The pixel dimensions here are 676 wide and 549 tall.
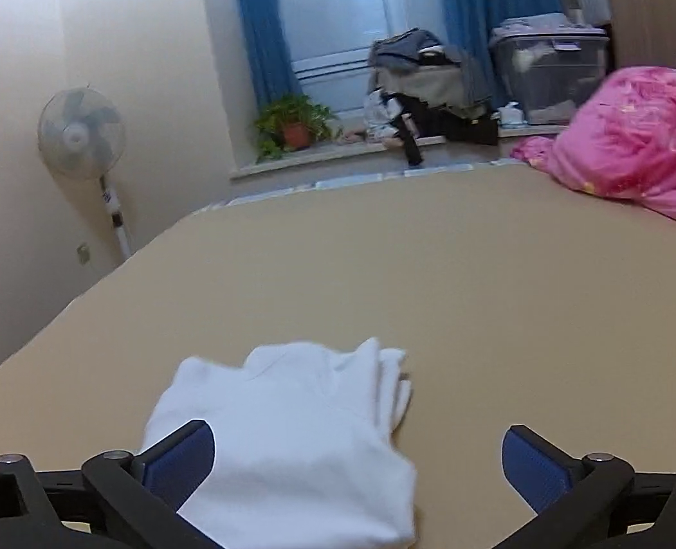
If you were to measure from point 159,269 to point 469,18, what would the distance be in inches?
88.24

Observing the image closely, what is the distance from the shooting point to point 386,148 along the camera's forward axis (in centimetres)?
217.2

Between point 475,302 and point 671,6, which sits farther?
point 671,6

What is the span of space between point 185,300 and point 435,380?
0.558m

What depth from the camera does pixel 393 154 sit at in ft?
7.166

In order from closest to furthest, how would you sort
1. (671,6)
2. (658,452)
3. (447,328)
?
(658,452) < (447,328) < (671,6)

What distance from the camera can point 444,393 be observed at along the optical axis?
495mm

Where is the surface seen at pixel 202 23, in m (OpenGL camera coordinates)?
(-0.655, 1.214, -2.033)

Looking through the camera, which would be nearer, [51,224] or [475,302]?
[475,302]

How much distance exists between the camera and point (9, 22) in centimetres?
163.9

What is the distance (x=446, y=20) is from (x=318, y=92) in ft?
2.852

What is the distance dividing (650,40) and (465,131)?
105.5cm

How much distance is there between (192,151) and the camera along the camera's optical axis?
2.261 m

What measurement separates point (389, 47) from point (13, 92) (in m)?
1.835

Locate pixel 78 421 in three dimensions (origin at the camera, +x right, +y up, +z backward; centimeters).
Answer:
(-34.8, -18.7, -55.2)

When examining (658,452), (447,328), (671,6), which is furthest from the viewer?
(671,6)

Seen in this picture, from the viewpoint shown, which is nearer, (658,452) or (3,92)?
(658,452)

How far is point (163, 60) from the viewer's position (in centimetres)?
209.8

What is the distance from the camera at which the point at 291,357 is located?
1.783ft

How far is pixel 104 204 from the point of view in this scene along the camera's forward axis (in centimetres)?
222.2

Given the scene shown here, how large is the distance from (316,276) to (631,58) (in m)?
1.961

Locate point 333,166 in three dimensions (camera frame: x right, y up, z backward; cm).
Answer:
(-2.4, 51.4, -226.6)

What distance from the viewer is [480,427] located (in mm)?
428
